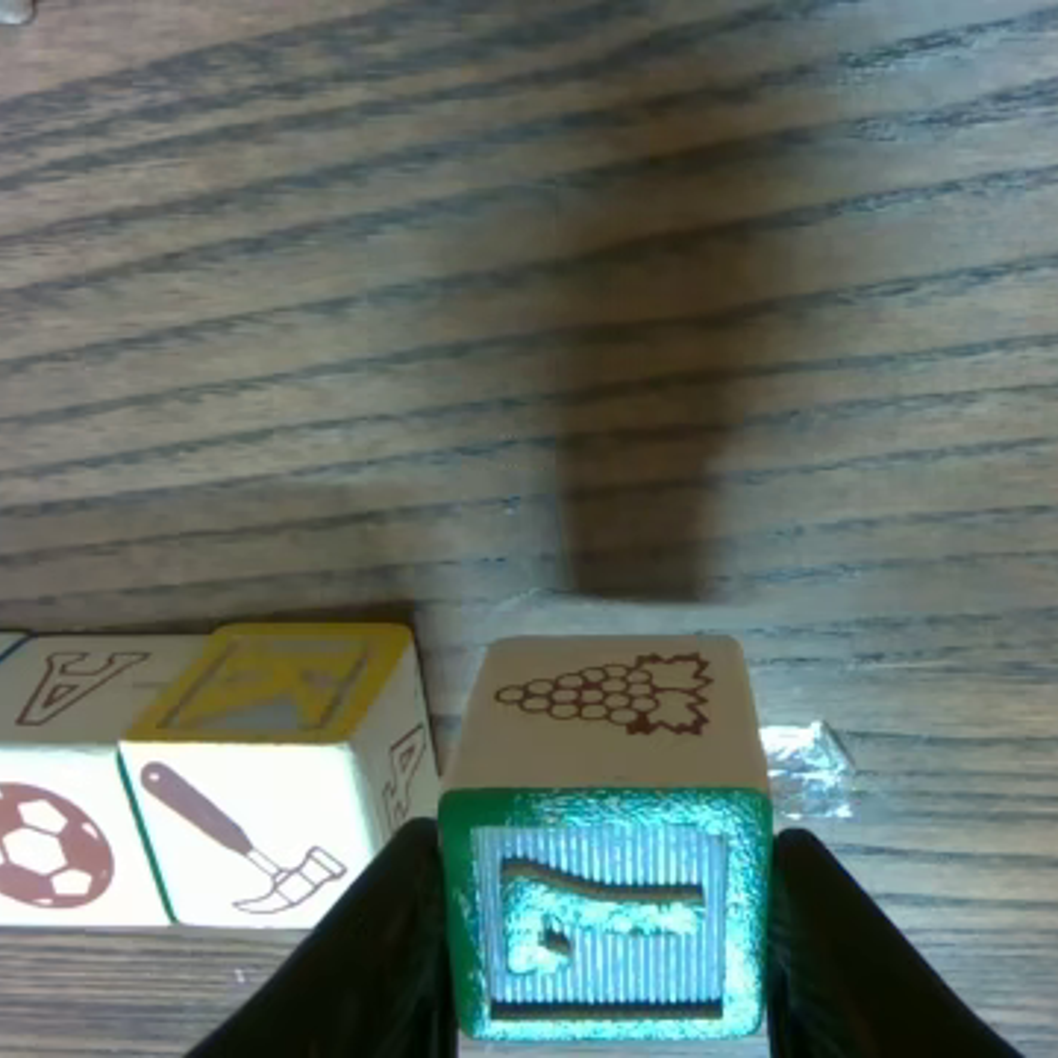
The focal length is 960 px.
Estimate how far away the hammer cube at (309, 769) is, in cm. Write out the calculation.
Actual size ≈ 3.8 cm
Edges: (137, 800), (429, 748)
Size in the image = √((429 − 137)² + (800 − 748)²) = 297 px
Depth = focal length × actual size ÷ size in the image = 960 × 3.8 ÷ 297 = 12.3 cm
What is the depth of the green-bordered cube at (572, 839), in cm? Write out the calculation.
Actual size ≈ 2.8 cm
Edges: (442, 839), (768, 839)
Size in the image = 768 − 442 = 326 px
Depth = focal length × actual size ÷ size in the image = 960 × 2.8 ÷ 326 = 8.2 cm
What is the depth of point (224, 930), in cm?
17.0
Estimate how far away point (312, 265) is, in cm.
12.0
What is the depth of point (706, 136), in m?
0.111
